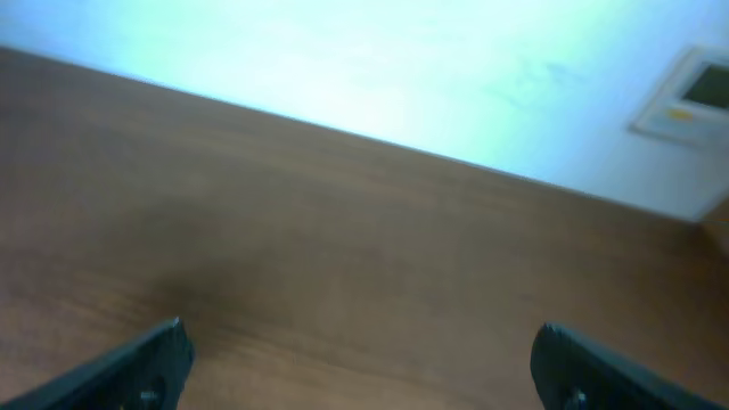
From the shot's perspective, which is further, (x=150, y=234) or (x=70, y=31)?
(x=70, y=31)

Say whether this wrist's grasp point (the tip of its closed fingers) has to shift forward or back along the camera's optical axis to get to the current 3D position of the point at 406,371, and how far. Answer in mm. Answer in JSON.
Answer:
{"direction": "forward", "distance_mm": 264}

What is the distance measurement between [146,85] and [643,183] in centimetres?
87.9

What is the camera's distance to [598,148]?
1.968 ft

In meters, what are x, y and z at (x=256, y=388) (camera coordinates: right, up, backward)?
(-0.092, -0.163, -0.323)

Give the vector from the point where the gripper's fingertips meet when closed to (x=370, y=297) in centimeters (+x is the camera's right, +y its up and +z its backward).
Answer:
(1.1, -7.0, -31.8)

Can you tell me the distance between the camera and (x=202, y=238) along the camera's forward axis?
43.0 centimetres

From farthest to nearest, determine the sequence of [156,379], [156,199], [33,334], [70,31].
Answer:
[70,31] > [156,199] > [33,334] > [156,379]

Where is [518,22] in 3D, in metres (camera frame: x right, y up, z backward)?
(0.215, 0.248, -0.502)

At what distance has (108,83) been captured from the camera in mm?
629

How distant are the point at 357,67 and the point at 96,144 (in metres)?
0.393

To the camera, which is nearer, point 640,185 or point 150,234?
point 150,234

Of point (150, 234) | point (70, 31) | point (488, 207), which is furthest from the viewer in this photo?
point (70, 31)

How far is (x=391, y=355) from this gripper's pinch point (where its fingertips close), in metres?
0.298

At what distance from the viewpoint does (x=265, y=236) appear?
0.450m

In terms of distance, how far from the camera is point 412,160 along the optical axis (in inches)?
24.92

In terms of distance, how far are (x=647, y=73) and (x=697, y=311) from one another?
0.334 m

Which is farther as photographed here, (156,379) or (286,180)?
(286,180)

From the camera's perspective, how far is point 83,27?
0.607 metres

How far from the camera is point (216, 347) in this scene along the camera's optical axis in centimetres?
34.2

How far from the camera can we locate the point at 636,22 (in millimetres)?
480

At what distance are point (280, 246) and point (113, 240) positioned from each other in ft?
0.596

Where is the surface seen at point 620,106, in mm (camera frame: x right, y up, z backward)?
(390, 147, -551)

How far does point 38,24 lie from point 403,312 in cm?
75.6

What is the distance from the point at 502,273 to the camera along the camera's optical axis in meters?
0.477

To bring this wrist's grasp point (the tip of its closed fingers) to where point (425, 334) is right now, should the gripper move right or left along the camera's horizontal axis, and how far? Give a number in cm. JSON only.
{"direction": "right", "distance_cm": 6.9}

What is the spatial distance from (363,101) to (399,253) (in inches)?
10.89
